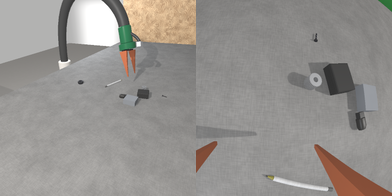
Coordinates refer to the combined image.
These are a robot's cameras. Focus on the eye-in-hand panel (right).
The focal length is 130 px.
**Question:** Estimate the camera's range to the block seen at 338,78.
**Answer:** The camera is 19.6 cm from the block seen at 338,78.

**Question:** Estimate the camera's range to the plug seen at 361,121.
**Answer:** The camera is 20.9 cm from the plug seen at 361,121.

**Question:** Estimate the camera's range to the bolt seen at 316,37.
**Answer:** The camera is 22.5 cm from the bolt seen at 316,37.

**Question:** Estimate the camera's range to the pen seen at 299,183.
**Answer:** The camera is 16.2 cm from the pen seen at 299,183.

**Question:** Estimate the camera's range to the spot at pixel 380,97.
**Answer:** The camera is 26.7 cm from the spot at pixel 380,97.

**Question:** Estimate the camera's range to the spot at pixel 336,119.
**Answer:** The camera is 21.0 cm from the spot at pixel 336,119.

